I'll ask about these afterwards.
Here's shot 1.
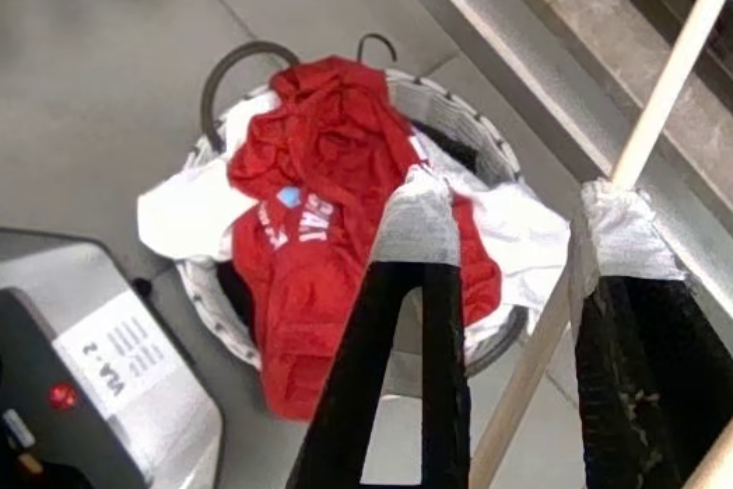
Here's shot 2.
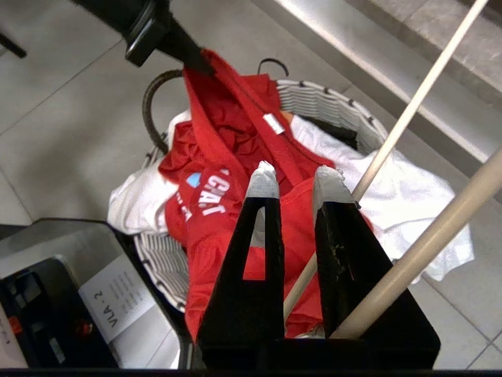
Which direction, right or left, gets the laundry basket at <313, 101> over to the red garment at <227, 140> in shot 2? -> Left.
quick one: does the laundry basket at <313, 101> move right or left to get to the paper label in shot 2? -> Left.
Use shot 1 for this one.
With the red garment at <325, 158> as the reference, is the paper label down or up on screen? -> Down.
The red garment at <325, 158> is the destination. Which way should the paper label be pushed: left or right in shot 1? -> Right.
